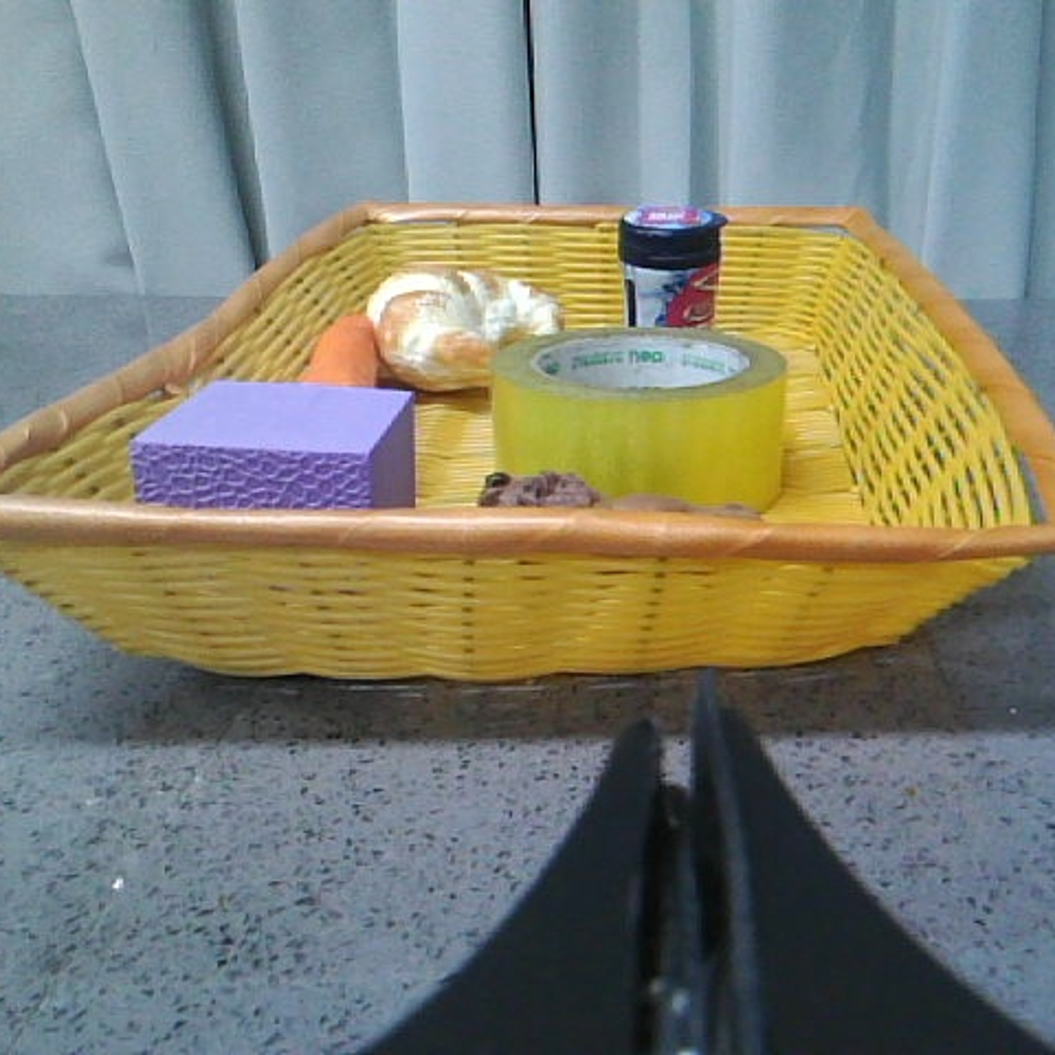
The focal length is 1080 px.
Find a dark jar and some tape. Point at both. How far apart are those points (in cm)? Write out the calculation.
Dark jar: pixel (673, 264), depth ≈ 48.6 cm
Tape: pixel (640, 412), depth ≈ 35.7 cm
Difference across the image ≈ 7.8 cm
Depth difference = 48.6 − 35.7 = 12.9 cm
Straight-line distance = √(difference across the image² + depth difference²) = √(7.8² + 12.9²) = 15.1 cm
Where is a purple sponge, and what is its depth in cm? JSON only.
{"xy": [280, 445], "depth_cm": 28.1}
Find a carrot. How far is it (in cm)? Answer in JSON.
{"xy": [346, 352], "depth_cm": 45.0}
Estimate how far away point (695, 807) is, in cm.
9.7
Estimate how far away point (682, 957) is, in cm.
9.7
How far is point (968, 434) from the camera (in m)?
0.340
